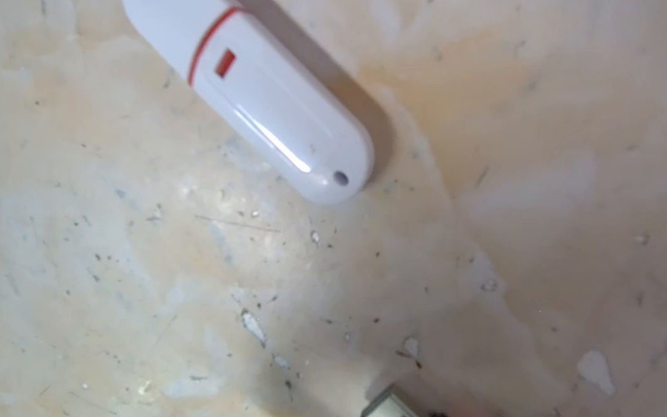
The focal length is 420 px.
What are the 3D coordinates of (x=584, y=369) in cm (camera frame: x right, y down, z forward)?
(5.4, 3.2, 8.4)

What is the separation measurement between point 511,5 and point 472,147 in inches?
0.96

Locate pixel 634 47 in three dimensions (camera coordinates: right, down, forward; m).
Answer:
(0.053, -0.026, 0.070)

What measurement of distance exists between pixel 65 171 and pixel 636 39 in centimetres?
12.8

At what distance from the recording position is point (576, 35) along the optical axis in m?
0.072

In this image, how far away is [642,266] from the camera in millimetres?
77

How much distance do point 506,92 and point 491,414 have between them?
0.219ft

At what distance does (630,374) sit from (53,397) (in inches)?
6.19

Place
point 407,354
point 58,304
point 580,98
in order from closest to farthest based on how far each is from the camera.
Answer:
point 580,98
point 407,354
point 58,304

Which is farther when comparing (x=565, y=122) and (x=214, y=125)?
(x=214, y=125)

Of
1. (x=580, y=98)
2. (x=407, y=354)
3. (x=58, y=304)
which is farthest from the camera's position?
(x=58, y=304)

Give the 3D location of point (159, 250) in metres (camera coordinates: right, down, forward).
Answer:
(-0.043, 0.010, 0.109)

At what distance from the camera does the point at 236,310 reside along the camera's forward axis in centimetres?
10.7

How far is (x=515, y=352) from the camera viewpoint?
8.8cm

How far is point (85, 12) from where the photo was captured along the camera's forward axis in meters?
0.100

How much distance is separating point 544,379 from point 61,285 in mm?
126

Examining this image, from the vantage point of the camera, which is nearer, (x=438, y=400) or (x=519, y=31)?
(x=519, y=31)

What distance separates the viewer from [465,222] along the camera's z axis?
8.5cm

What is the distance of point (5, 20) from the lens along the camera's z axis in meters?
0.106

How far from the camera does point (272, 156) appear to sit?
0.284 ft

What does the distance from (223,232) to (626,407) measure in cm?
9.7

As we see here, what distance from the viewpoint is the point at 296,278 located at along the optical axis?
10.0 cm
